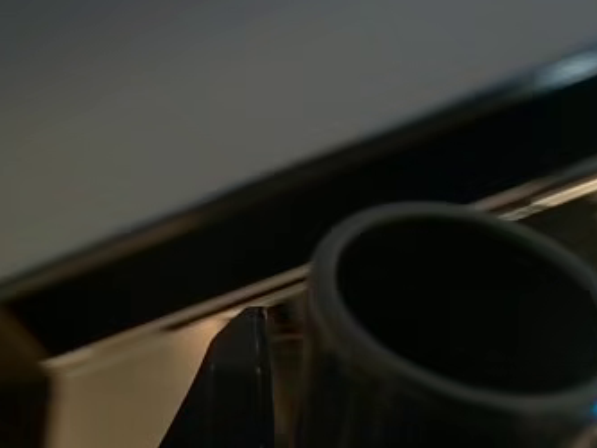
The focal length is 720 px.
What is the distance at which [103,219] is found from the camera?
0.268 meters

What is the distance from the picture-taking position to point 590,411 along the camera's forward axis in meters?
0.053

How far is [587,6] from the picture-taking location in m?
0.245

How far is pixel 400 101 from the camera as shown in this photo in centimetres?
26.1

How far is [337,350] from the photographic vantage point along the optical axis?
0.177 ft

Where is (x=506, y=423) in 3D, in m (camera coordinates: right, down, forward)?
(0.014, 0.014, 0.049)

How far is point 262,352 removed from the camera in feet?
0.282

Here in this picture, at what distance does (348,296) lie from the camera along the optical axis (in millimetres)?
66

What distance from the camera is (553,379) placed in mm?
66

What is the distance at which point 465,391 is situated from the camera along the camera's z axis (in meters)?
0.049
